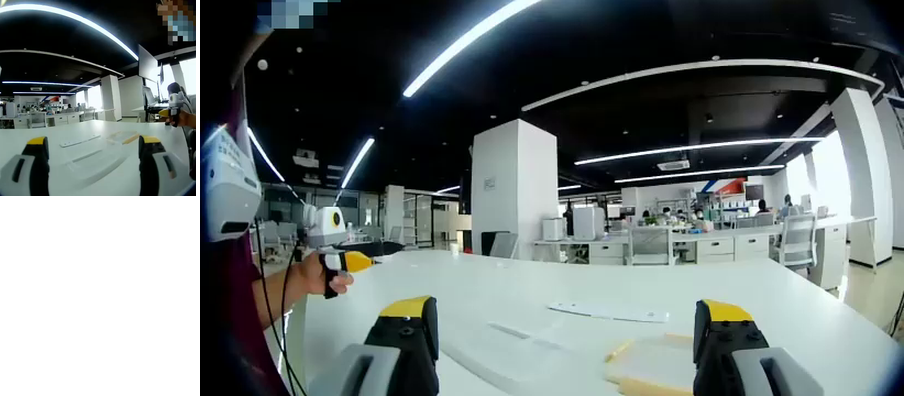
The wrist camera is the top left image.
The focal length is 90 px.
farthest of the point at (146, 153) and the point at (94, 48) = The point at (94, 48)
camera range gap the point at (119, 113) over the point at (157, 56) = 2.02 m
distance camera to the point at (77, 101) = 6.71 m
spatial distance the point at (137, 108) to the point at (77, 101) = 5.17 m
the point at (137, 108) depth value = 2.43 m
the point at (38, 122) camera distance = 1.77 m
